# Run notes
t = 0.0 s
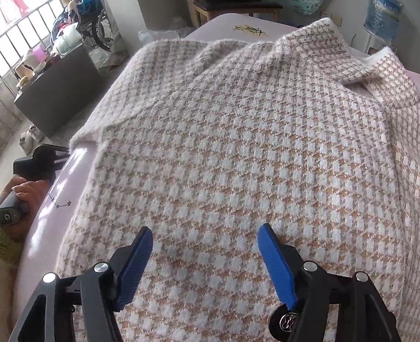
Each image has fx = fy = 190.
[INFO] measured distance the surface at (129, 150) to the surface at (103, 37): 178.4 cm
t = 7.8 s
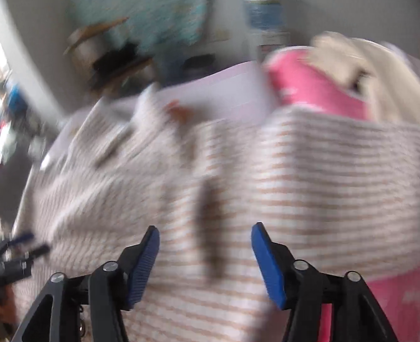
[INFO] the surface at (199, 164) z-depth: 23.9 cm
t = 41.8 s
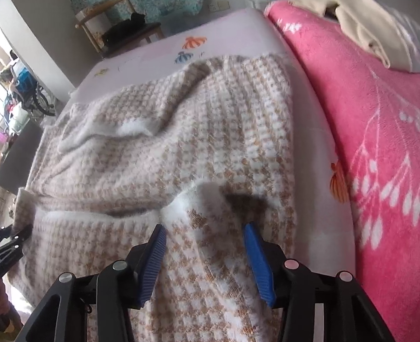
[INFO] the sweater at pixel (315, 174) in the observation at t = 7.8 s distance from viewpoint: 15.5 cm
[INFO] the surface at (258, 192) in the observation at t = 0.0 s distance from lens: 12.9 cm
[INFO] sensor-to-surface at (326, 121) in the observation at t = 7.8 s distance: 16.7 cm
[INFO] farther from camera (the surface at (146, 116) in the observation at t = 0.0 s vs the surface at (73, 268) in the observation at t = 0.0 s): the surface at (146, 116) in the observation at t = 0.0 s
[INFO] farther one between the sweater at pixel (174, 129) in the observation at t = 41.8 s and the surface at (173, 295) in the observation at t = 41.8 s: the sweater at pixel (174, 129) in the observation at t = 41.8 s
